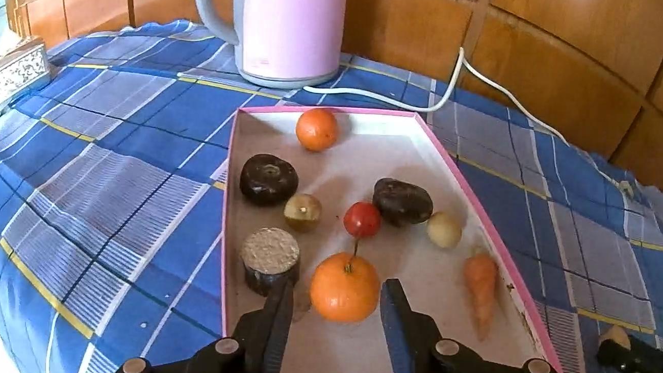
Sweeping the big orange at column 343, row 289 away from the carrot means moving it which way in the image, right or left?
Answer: left
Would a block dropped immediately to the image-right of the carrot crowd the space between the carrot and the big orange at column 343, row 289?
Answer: no
